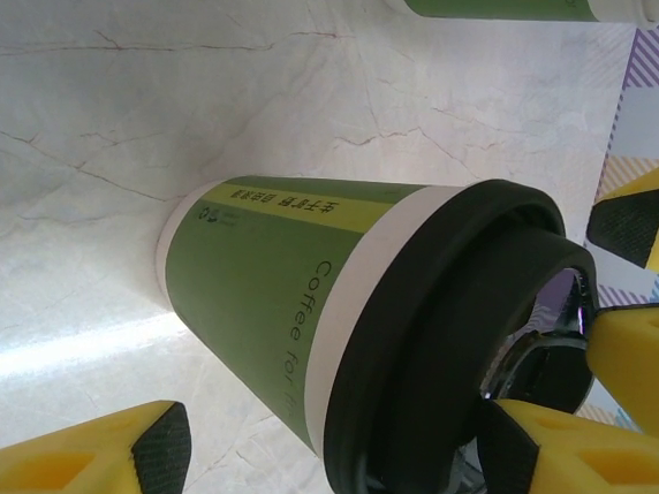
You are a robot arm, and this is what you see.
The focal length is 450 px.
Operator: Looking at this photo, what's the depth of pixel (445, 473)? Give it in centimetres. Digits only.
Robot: 8.0
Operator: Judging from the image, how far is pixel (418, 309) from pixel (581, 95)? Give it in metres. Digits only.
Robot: 0.453
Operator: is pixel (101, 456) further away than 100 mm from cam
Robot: nope
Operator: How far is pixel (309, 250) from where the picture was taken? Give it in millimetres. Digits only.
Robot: 104
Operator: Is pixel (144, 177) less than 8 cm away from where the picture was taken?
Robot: nope
